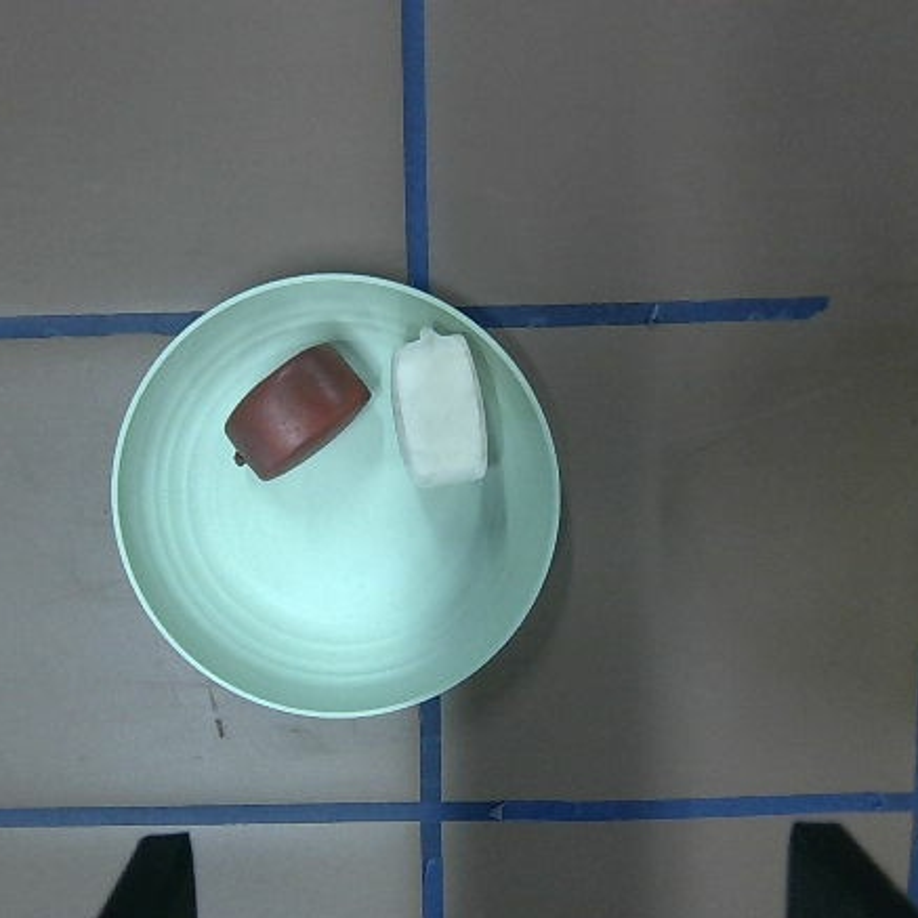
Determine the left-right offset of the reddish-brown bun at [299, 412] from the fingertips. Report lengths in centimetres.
6.1 left
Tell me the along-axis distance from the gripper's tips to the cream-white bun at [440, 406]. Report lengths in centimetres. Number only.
25.5
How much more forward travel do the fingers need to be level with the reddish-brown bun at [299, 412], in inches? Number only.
10.2
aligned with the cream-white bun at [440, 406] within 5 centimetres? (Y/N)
N
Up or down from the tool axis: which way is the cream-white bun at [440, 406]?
up
